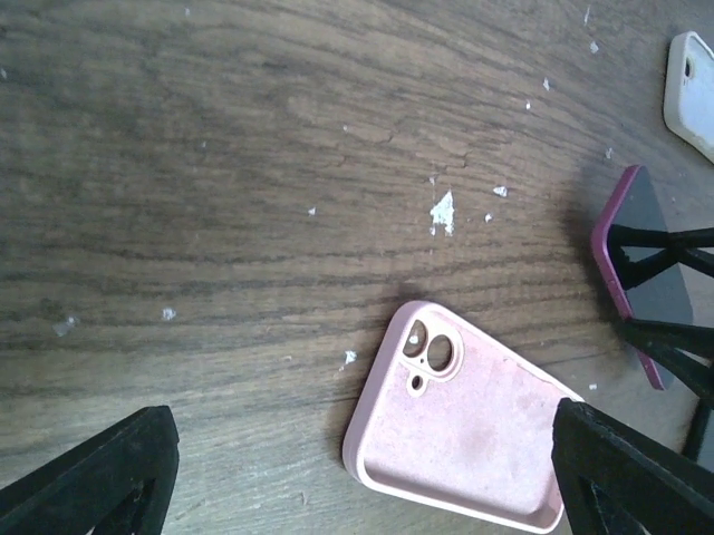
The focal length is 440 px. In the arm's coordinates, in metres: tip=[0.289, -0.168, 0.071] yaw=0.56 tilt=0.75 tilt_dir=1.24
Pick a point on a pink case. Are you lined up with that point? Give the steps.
Pink case: pixel (460, 443)
Where the gripper would land if lowered vertically: (253, 376)
Error right in the image ≈ 0.101 m
Error up in the image ≈ -0.046 m
Image right, in the arm's axes = (cos(yaw), sin(yaw)) = (cos(0.56), sin(0.56)) = (0.847, 0.531)
Image up, in the arm's axes = (-sin(yaw), cos(yaw)) = (-0.531, 0.847)
Move = error right * image right + error up * image up = 0.101 * (0.847, 0.531) + (-0.046) * (-0.531, 0.847) = (0.110, 0.015) m
New position = tip + move = (0.289, -0.168) + (0.110, 0.015) = (0.399, -0.153) m
Distance to move = sqrt(0.110^2 + 0.015^2) = 0.111 m
Lined up (within 0.02 m)? 0.111 >= 0.02, so no
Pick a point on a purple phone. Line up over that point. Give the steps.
Purple phone: pixel (661, 300)
Where the gripper would land if lowered vertically: (253, 376)
Error right in the image ≈ 0.262 m
Error up in the image ≈ 0.015 m
Image right, in the arm's axes = (cos(yaw), sin(yaw)) = (cos(0.56), sin(0.56)) = (0.847, 0.531)
Image up, in the arm's axes = (-sin(yaw), cos(yaw)) = (-0.531, 0.847)
Move = error right * image right + error up * image up = 0.262 * (0.847, 0.531) + 0.015 * (-0.531, 0.847) = (0.214, 0.152) m
New position = tip + move = (0.289, -0.168) + (0.214, 0.152) = (0.503, -0.016) m
Distance to move = sqrt(0.214^2 + 0.152^2) = 0.262 m
Lined up already (within 0.02 m)? 0.262 >= 0.02, so no
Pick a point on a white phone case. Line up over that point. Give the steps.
White phone case: pixel (690, 66)
Where the gripper would land if lowered vertically: (253, 376)
Error right in the image ≈ 0.364 m
Error up in the image ≈ 0.199 m
Image right, in the arm's axes = (cos(yaw), sin(yaw)) = (cos(0.56), sin(0.56)) = (0.847, 0.531)
Image up, in the arm's axes = (-sin(yaw), cos(yaw)) = (-0.531, 0.847)
Move = error right * image right + error up * image up = 0.364 * (0.847, 0.531) + 0.199 * (-0.531, 0.847) = (0.203, 0.362) m
New position = tip + move = (0.289, -0.168) + (0.203, 0.362) = (0.492, 0.194) m
Distance to move = sqrt(0.203^2 + 0.362^2) = 0.415 m
Lined up already (within 0.02 m)? 0.415 >= 0.02, so no
